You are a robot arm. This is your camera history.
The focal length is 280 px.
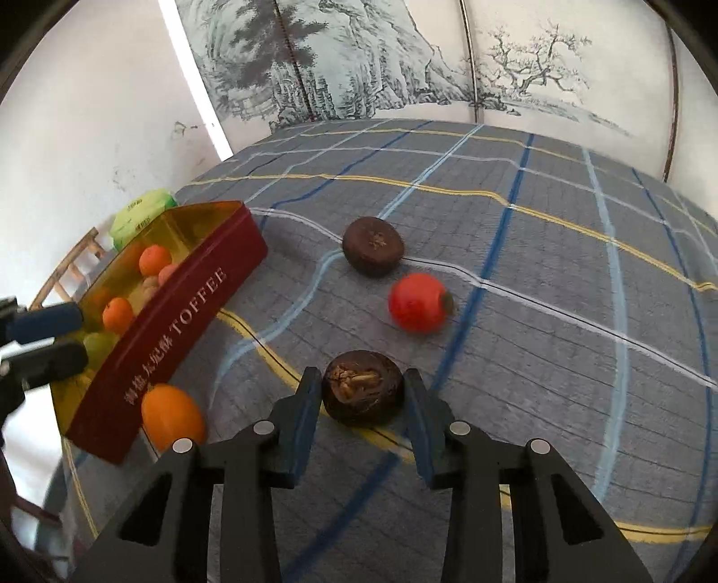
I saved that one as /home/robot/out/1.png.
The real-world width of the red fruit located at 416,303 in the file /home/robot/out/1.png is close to 3 centimeters.
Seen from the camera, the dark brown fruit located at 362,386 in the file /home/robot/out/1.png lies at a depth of 11 centimeters.
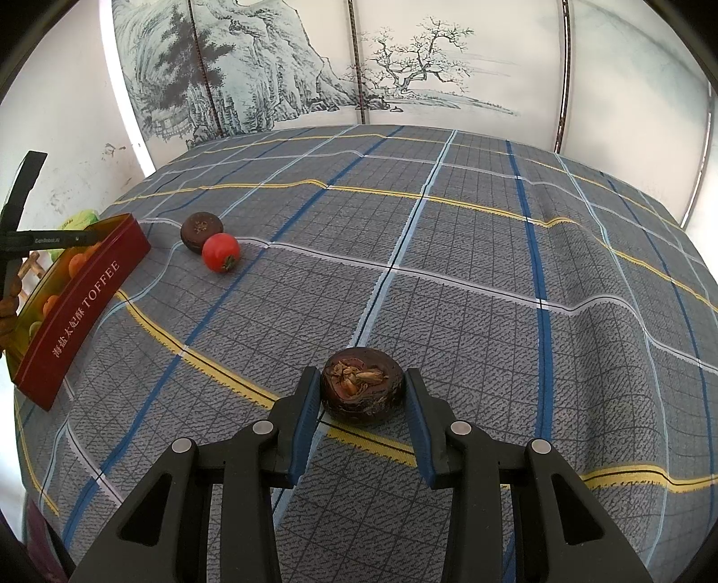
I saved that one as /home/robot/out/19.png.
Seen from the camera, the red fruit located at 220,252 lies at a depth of 19 centimeters.
